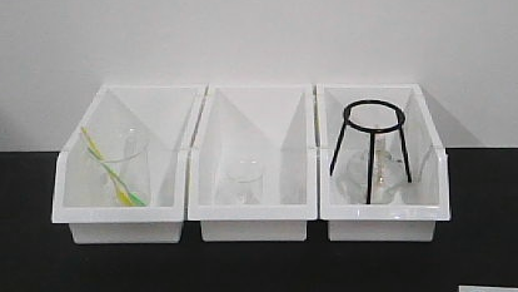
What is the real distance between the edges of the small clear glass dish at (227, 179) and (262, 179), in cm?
5.0
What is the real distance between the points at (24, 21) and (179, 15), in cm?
22.4
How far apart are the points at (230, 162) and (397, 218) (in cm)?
29.5
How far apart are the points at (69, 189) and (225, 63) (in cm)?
28.0
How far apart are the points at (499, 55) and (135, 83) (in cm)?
53.6
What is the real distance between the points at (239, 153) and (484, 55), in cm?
39.3
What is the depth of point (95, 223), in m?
0.739
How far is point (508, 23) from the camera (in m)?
0.881
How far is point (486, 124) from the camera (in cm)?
94.8
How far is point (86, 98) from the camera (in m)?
0.923
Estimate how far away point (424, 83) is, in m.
0.914
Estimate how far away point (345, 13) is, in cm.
87.4
